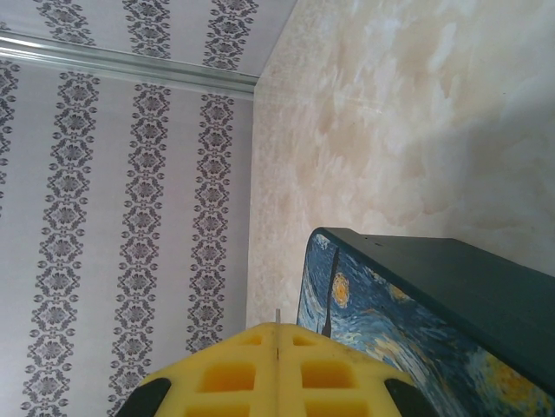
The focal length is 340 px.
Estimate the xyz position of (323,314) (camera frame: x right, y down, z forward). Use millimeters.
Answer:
(19, 42, 141)

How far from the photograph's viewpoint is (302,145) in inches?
15.75

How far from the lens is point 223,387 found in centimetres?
7.3

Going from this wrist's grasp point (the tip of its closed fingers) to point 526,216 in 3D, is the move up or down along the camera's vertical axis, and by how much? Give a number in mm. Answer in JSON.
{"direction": "up", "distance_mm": 33}

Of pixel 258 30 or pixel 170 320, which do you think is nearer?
pixel 258 30

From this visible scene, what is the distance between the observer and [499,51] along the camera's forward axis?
15.3 centimetres

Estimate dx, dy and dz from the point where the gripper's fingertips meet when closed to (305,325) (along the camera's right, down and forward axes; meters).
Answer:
(0.012, 0.018, 0.067)

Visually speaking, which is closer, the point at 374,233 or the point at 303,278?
the point at 303,278

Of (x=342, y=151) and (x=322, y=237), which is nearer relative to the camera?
(x=322, y=237)

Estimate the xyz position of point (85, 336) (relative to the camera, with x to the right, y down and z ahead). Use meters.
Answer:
(-0.350, 0.226, 0.615)

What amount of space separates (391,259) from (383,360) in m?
0.030

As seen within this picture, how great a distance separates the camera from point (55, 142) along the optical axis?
63.6cm

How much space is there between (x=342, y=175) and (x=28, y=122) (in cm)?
62.9

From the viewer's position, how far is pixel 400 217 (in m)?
0.216

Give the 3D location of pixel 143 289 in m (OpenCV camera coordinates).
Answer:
(-0.258, 0.149, 0.652)

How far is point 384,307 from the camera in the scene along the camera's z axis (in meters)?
0.099

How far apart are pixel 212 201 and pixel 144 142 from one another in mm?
180

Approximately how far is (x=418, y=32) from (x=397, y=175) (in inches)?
3.50

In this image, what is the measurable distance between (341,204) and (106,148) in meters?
0.547

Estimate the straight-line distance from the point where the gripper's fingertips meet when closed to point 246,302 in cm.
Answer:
56.4

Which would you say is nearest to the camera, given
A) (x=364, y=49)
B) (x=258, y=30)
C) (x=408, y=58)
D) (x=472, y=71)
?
(x=472, y=71)

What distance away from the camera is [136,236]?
660mm

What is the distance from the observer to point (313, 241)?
0.509 feet

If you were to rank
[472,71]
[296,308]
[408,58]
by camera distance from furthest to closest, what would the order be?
[296,308]
[408,58]
[472,71]

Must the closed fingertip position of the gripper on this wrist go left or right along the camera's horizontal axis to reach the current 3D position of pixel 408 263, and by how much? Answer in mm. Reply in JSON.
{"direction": "right", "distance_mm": 39}

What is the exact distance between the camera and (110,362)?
622mm

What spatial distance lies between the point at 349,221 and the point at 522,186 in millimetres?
148
